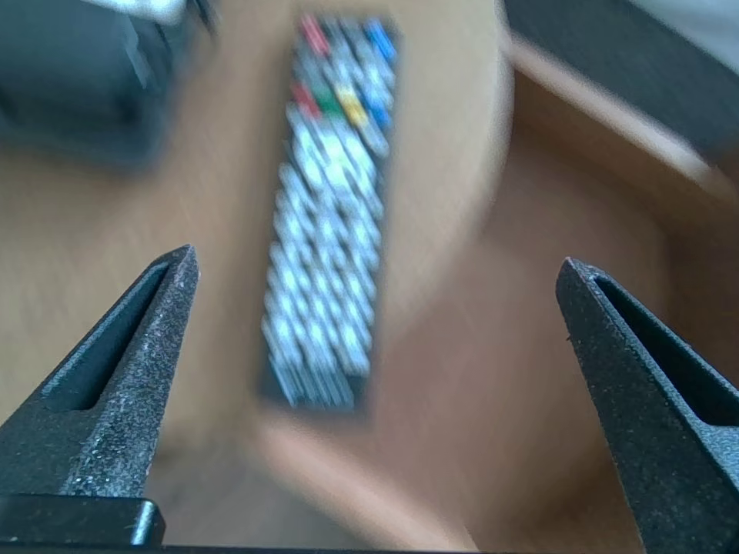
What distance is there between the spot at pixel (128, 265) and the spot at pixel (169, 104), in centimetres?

About 8.4 centimetres

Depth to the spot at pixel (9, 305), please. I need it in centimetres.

About 23.8 centimetres

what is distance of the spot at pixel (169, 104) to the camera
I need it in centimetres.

About 24.8 centimetres

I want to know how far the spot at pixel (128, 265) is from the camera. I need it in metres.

About 0.245 metres

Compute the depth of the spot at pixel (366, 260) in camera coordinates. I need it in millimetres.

About 234 millimetres

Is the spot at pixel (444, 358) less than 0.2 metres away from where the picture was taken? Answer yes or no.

No

